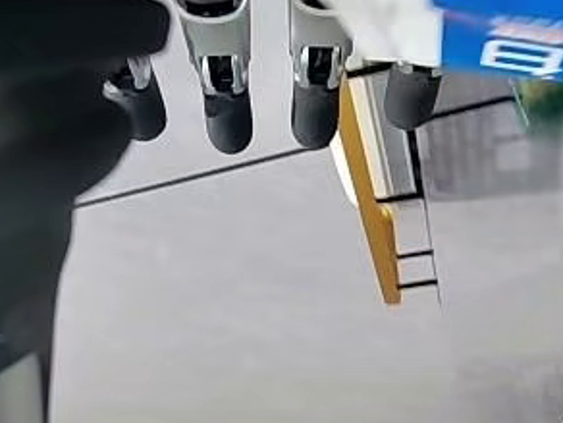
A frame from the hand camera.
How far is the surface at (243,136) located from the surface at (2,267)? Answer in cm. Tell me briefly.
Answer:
The surface at (2,267) lies at a distance from the surface at (243,136) of about 13.2 cm.
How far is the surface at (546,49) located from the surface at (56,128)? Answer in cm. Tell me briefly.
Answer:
The surface at (56,128) lies at a distance from the surface at (546,49) of about 9.2 cm.
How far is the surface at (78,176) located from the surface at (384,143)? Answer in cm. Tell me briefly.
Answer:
The surface at (384,143) lies at a distance from the surface at (78,176) of about 38.8 cm.
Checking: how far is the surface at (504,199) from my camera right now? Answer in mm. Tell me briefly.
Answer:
The distance from the camera to the surface at (504,199) is 636 mm.
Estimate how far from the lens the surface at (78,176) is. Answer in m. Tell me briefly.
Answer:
The range from the camera to the surface at (78,176) is 0.068 m.
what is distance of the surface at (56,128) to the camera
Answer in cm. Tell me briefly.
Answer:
The surface at (56,128) appears at a camera distance of 6.3 cm.
